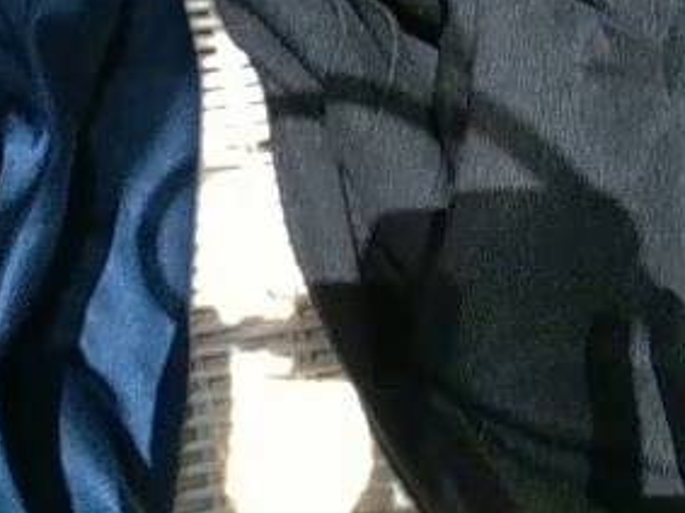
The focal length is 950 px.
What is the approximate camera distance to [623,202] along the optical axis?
16.8cm

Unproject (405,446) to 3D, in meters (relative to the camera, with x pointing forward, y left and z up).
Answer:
(0.203, -0.013, -0.040)

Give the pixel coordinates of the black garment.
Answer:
(497, 110)

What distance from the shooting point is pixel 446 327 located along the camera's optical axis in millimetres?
174

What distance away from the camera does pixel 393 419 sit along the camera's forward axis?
0.203 meters

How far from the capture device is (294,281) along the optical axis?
233 mm

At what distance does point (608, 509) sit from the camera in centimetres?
18.1

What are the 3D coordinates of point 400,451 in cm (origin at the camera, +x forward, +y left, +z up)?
(20.7, -1.2, -4.2)

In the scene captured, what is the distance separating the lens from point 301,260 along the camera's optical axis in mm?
214

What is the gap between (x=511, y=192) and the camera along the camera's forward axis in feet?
0.545

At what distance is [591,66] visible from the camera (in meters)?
0.170
